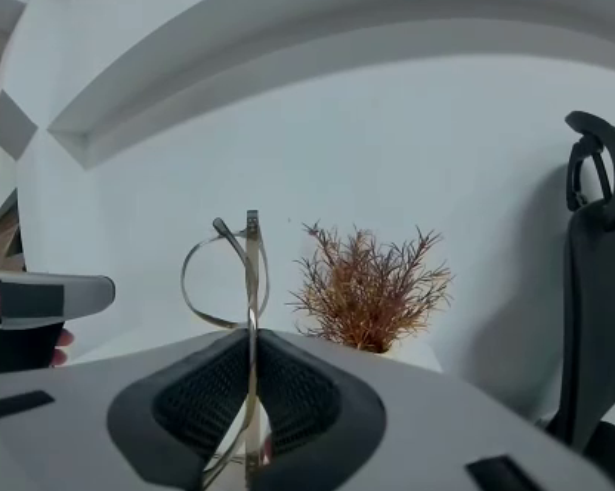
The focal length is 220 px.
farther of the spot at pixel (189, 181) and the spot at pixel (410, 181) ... the spot at pixel (189, 181)
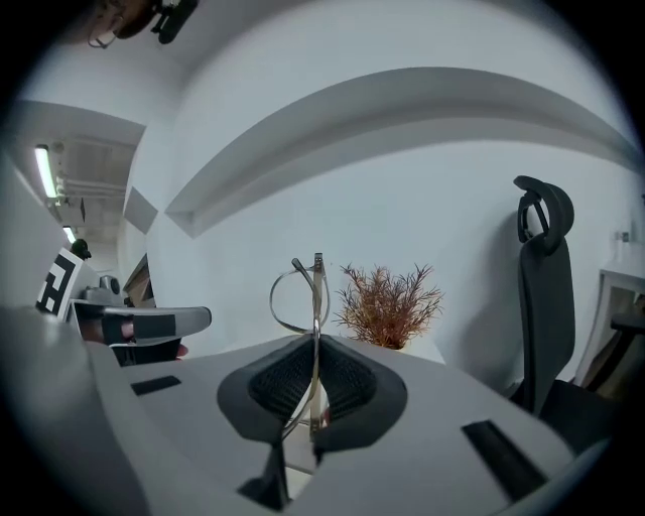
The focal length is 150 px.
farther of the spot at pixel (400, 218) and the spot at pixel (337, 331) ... the spot at pixel (337, 331)
